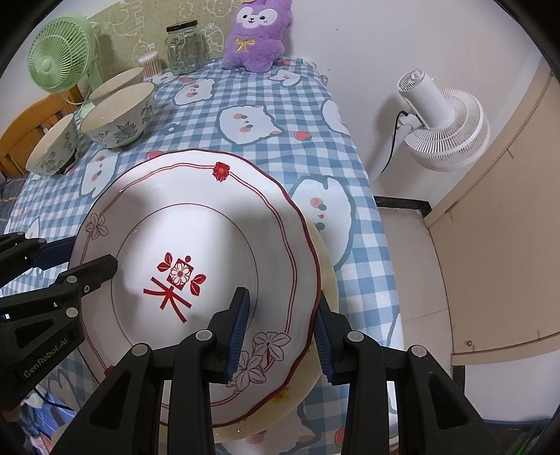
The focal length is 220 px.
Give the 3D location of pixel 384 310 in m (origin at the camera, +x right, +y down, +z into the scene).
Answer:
(0.094, 0.063, 0.169)

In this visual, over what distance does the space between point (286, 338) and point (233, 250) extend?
0.218 ft

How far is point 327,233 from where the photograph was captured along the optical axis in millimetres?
197

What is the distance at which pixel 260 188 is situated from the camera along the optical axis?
0.423ft

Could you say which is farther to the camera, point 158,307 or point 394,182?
point 394,182

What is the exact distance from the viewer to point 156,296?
0.128 metres

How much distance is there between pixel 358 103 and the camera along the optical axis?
0.552 meters

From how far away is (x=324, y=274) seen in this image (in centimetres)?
14.3

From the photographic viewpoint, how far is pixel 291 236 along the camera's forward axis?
11.6 cm

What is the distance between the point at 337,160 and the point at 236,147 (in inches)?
4.83

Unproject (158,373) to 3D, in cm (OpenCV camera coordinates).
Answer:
(-4.6, 5.1, 6.2)

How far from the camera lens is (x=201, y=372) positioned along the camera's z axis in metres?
0.060

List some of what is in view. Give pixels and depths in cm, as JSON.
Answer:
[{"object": "white fan", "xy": [441, 126], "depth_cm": 37.2}, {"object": "cream plate", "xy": [329, 277], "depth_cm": 14.2}, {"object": "white plate", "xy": [196, 228], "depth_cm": 14.3}]

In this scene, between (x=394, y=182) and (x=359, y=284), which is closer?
(x=359, y=284)

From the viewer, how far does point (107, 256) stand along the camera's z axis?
0.386 feet

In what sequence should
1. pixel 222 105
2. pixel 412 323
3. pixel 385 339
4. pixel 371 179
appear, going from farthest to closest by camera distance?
pixel 412 323
pixel 371 179
pixel 222 105
pixel 385 339

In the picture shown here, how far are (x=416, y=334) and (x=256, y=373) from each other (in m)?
1.105

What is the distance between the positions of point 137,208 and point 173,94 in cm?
32.5
